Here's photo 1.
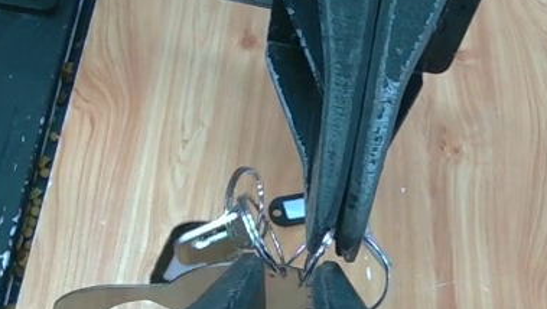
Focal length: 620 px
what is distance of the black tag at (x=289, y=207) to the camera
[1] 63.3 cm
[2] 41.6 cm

2

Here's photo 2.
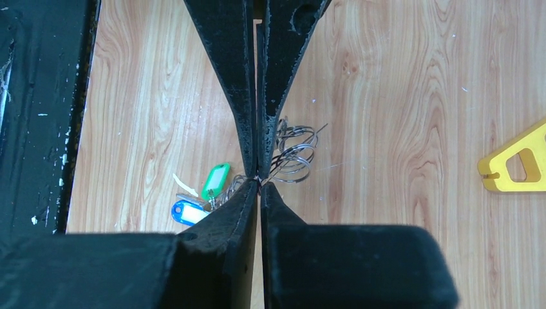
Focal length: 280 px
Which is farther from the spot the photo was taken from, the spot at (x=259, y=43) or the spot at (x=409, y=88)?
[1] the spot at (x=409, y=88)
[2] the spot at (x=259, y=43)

1

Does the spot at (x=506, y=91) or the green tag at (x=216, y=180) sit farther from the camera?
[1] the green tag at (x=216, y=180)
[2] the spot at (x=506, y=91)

2

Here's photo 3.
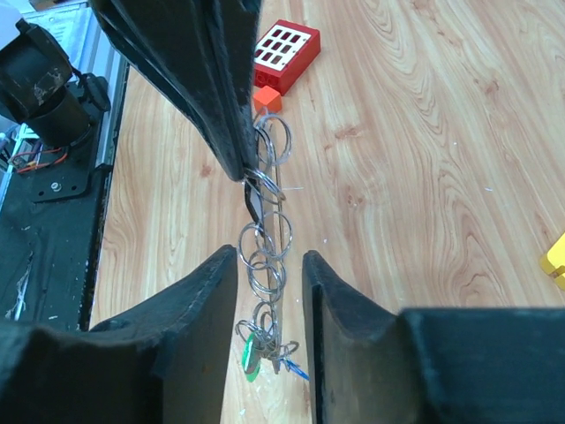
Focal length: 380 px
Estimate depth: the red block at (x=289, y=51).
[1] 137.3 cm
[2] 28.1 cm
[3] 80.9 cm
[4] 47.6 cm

4

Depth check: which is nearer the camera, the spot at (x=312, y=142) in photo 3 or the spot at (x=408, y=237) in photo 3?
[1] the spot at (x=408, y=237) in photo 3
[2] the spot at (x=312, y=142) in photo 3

1

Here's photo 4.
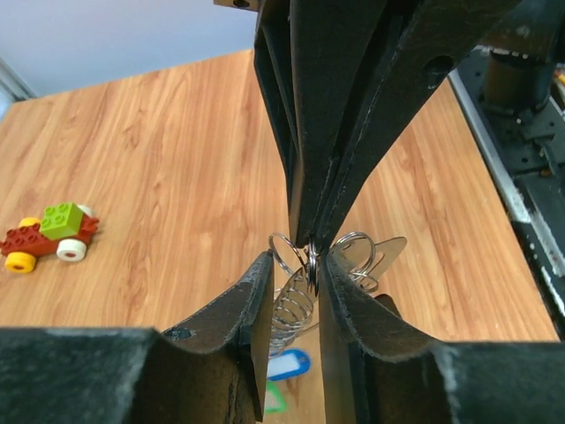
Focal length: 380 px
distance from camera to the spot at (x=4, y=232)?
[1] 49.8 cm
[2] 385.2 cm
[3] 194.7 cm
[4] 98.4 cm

1

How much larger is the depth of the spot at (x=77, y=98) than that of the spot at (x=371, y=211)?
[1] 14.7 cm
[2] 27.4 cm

2

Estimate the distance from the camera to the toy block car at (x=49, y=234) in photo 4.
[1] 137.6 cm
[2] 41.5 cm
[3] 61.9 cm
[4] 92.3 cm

2

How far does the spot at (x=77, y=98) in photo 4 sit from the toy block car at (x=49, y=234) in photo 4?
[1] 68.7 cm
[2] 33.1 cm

2

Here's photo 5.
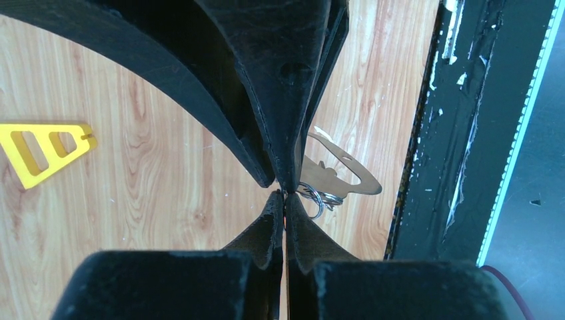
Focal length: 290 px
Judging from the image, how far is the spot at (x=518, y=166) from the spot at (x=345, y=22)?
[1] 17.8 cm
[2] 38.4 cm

2

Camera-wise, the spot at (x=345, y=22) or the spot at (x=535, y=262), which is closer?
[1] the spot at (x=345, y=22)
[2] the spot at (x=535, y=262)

1

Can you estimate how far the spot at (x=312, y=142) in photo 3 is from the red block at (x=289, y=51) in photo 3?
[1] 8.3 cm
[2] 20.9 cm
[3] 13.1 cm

3

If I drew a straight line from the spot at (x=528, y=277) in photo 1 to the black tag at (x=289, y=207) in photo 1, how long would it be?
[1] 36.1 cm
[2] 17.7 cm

2

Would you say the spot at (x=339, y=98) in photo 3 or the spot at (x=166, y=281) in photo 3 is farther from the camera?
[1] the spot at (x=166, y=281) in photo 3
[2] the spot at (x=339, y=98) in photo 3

2

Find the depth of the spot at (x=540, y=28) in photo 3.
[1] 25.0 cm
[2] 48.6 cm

2

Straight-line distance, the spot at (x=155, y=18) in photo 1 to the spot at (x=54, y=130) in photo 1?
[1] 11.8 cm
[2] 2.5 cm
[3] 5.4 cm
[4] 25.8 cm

1

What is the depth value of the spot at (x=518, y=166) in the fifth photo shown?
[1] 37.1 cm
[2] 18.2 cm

1

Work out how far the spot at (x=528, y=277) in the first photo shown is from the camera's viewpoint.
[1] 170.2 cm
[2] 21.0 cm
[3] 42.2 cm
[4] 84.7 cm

3

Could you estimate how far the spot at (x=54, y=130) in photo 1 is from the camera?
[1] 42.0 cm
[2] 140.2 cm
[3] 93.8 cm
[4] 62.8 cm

1

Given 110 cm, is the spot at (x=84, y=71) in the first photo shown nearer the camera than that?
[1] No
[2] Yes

2

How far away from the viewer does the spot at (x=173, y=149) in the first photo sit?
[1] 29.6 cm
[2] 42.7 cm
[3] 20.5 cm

2

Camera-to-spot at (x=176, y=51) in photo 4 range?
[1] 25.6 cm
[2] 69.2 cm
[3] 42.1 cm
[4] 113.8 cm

2

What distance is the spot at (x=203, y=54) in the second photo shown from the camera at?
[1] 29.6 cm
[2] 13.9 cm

1

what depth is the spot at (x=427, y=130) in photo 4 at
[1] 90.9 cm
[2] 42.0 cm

2

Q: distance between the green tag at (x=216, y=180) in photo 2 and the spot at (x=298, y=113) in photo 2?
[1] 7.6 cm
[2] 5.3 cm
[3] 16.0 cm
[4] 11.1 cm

4

